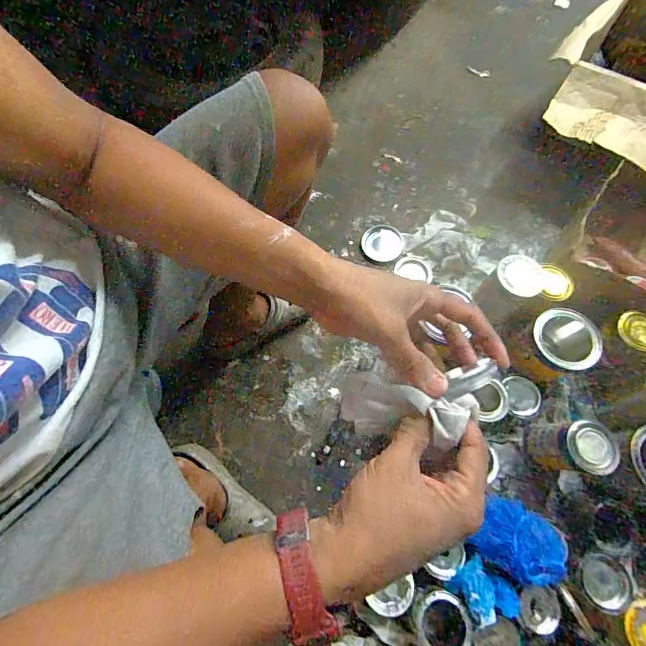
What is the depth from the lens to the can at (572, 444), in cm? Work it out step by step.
Edge pixels: (523, 438), (620, 452)
Real size across the line of sight ≈ 15.6 cm
Apparent size = √((620 − 523)² + (452 − 438)²) = 98 px
Focal length ≈ 400 px
Depth = focal length × real size / apparent size = 400 × 15.6 / 98 = 63.7 cm
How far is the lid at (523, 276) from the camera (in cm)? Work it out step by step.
Edge pixels: (496, 275), (544, 275)
Real size across the line of sight ≈ 7.8 cm
Apparent size = 544 − 496 = 48 px
Depth = focal length × real size / apparent size = 400 × 7.8 / 48 = 65.0 cm
